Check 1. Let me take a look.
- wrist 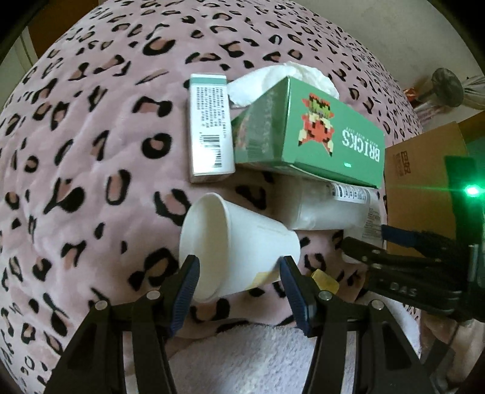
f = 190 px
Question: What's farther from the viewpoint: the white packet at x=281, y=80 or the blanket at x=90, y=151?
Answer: the blanket

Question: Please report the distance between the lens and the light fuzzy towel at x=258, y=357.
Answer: around 11.3 cm

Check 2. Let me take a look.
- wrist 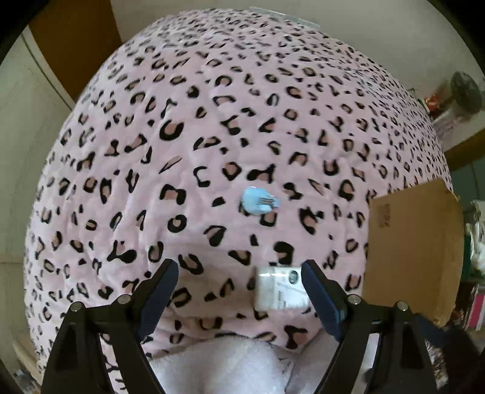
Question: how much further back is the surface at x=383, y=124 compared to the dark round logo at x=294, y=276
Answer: around 10.9 cm

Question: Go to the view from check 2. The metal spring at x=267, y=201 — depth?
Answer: around 24.8 cm

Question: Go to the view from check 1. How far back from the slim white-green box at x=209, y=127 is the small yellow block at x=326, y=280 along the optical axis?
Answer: around 3.8 cm

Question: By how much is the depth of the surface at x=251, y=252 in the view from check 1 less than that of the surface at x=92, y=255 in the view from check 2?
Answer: 12.3 cm

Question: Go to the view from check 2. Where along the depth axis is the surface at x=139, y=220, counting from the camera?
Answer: around 24.6 cm

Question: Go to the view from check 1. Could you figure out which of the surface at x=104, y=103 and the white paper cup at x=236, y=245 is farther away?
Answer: the surface at x=104, y=103

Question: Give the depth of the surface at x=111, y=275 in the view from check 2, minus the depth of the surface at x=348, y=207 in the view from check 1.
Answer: 8.3 cm

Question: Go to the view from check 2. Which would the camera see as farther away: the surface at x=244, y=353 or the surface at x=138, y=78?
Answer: the surface at x=138, y=78

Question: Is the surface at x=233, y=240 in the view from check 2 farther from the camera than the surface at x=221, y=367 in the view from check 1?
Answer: yes

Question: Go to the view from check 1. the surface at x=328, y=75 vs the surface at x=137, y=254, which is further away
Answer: the surface at x=328, y=75

